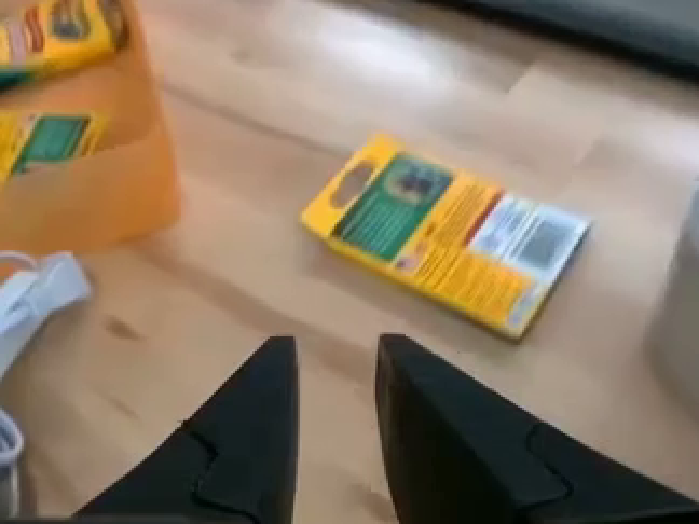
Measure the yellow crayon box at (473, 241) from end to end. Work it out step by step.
Physical size ~ 11.6 cm
Edge pixels: (337, 174), (555, 282)
Size in the image = sqrt((555 - 337)**2 + (282 - 174)**2) = 243 px
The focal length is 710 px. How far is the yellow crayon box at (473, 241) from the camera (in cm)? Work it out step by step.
Depth = focal length * physical size / size in the image = 710 * 11.6 / 243 = 33.9 cm
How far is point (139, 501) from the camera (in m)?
0.06
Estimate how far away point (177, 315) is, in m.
0.33
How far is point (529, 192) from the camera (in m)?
0.35
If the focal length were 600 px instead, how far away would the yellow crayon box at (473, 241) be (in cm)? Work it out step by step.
Depth = focal length * physical size / size in the image = 600 * 11.6 / 243 = 28.6 cm
